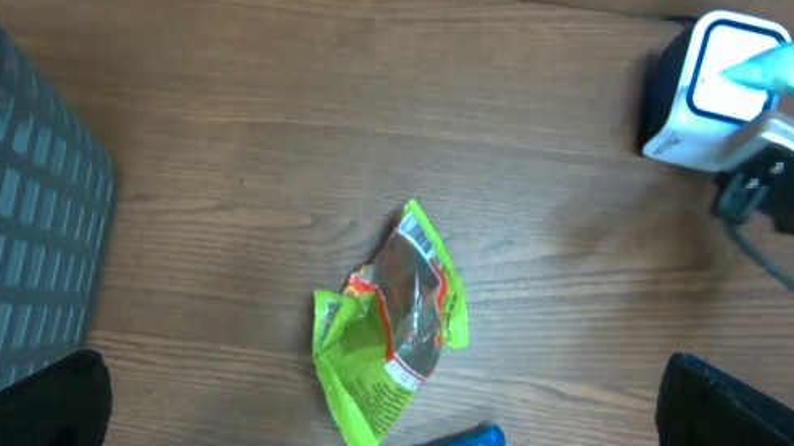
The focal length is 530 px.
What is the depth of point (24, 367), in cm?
33.9
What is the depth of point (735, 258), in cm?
49.3
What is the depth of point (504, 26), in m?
0.541
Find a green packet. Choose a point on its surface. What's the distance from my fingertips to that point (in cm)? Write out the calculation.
Where the fingertips would meet: at (373, 381), depth ~ 9.5 cm
Green packet: at (387, 324), depth ~ 40.4 cm
Forward = object depth - fingertip depth = 40.4 - 9.5 = 30.9 cm
Right of the fingertips ~ 0.8 cm
Down from the fingertips ~ 6.5 cm
Straight-line distance = sqrt(forward**2 + right**2 + down**2) = sqrt(30.9**2 + 0.8**2 + 6.5**2) = 31.6 cm
